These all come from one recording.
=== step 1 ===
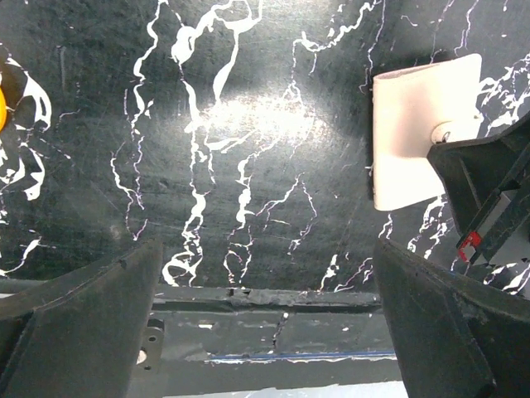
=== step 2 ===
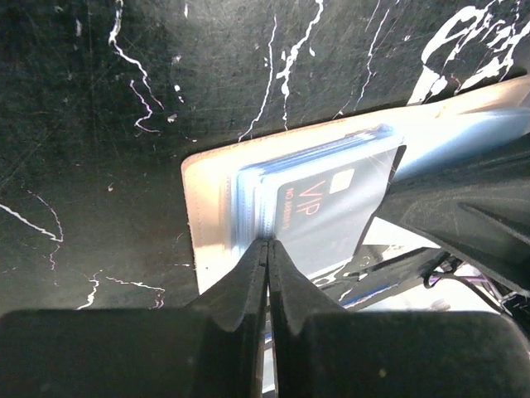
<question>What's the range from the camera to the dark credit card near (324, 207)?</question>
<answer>0.146 m</answer>
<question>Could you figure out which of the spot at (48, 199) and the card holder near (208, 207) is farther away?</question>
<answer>the card holder near (208, 207)</answer>
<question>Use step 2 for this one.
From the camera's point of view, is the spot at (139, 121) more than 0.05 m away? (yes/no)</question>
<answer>yes</answer>
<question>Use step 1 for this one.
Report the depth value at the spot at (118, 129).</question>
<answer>0.222 m</answer>
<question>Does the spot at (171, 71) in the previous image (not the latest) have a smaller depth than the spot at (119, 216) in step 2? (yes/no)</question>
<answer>no</answer>
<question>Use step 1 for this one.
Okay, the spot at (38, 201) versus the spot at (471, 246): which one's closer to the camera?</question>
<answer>the spot at (471, 246)</answer>
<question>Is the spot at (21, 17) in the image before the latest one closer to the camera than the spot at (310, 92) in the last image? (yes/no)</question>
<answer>no</answer>
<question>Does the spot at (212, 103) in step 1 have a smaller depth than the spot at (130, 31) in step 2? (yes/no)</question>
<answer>no</answer>
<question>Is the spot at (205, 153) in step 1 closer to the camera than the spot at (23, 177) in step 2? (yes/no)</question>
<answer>no</answer>
